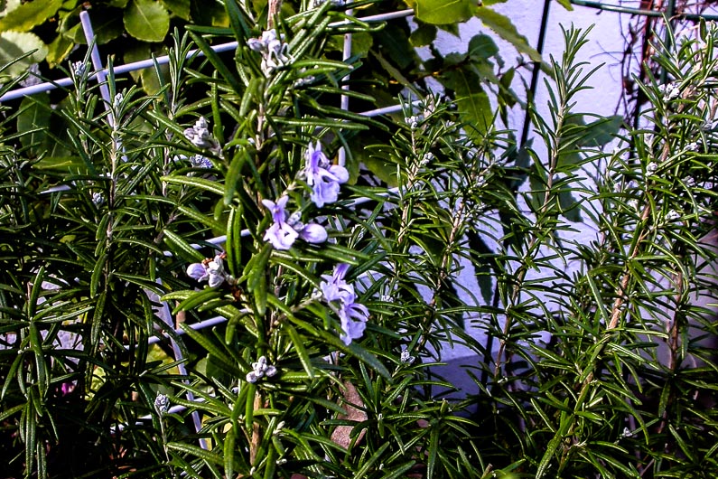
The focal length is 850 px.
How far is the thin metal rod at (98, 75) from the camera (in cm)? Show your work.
Opposite edges: (81, 11), (114, 126)
Real span: about 6.1 cm
Span in pixels = sqrt((114 - 81)^2 + (126 - 11)^2) = 120 px
Distance = focal length * real span / span in pixels = 850 * 6.1 / 120 = 43.2 cm
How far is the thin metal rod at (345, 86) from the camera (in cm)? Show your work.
Opposite edges: (349, 8), (340, 166)
Real span: about 8.9 cm
Span in pixels = sqrt((349 - 340)^2 + (166 - 8)^2) = 158 px
Distance = focal length * real span / span in pixels = 850 * 8.9 / 158 = 47.9 cm
